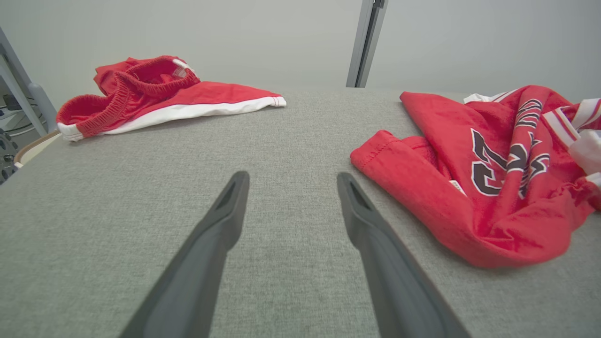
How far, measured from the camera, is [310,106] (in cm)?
34.4

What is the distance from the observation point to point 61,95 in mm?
729

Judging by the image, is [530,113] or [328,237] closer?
[328,237]

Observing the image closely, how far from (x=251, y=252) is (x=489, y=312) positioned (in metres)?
0.165

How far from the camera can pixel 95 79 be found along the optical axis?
31.3cm

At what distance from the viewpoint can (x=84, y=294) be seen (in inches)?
5.55

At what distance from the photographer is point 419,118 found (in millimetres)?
291

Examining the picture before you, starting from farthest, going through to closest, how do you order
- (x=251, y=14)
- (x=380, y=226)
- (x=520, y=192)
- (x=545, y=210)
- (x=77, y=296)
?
(x=251, y=14), (x=520, y=192), (x=545, y=210), (x=77, y=296), (x=380, y=226)

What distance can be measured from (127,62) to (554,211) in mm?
487

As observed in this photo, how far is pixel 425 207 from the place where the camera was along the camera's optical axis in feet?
0.557

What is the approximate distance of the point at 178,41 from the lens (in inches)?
25.28

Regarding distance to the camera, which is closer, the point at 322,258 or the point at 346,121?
the point at 322,258

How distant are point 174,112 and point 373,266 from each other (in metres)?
0.283

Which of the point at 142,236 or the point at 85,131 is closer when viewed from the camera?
the point at 142,236

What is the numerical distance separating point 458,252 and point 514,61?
2.815ft

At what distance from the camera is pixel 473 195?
0.204 metres

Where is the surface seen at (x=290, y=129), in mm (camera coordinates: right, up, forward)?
(-11, 39, 285)

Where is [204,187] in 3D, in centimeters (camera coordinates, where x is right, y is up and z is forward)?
(-8.5, -2.4, 20.8)

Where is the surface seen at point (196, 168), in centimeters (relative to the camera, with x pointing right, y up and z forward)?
(-10.1, -0.7, 22.6)

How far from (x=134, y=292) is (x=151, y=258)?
2.3cm

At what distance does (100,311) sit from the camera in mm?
135

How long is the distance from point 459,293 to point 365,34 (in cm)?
67.4

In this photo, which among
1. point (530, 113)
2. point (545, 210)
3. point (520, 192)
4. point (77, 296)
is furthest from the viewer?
point (530, 113)
